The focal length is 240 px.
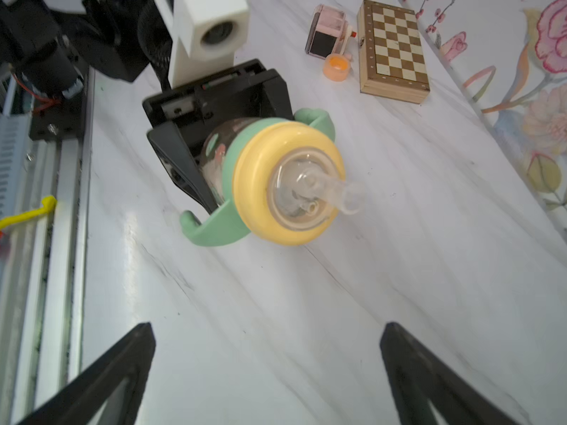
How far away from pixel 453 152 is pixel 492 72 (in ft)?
0.633

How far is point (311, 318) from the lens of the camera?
311 millimetres

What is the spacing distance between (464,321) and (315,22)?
53.4cm

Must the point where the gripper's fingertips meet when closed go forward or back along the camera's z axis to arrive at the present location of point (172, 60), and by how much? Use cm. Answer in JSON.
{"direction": "forward", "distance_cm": 4.8}

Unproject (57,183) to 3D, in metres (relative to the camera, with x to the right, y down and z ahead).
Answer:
(-0.323, -0.038, 0.315)

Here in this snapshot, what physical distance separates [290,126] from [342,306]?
0.274m

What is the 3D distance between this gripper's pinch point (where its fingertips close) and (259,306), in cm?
21.9

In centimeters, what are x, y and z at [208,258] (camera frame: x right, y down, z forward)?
(-10.2, 5.7, 31.4)

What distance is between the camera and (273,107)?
0.611ft

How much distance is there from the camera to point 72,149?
0.335m

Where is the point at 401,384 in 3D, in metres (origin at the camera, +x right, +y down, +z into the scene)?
(0.041, 0.057, 0.090)

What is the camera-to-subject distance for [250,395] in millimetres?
270

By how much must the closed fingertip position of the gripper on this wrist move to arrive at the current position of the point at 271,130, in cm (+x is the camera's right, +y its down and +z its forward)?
(0.1, -8.2, 1.0)

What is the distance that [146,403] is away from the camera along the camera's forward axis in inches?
9.81

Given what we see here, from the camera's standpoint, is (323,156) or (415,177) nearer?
(323,156)

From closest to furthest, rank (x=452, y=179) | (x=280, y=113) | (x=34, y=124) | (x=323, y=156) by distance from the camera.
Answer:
1. (x=323, y=156)
2. (x=280, y=113)
3. (x=34, y=124)
4. (x=452, y=179)

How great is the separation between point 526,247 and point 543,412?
0.209 meters

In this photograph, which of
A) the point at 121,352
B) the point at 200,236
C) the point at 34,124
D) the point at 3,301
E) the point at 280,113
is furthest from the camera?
the point at 34,124

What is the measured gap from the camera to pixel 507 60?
1.559ft

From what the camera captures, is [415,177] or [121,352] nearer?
[121,352]

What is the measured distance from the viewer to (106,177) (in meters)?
0.328

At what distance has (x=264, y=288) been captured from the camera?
0.314 meters

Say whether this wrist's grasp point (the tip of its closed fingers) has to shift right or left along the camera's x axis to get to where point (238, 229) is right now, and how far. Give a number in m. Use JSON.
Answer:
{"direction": "left", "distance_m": 0.020}

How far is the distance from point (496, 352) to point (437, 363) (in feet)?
1.220

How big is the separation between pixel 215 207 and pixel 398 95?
459mm

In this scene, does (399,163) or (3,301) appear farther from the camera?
(399,163)

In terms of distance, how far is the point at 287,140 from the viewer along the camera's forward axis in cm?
10.4
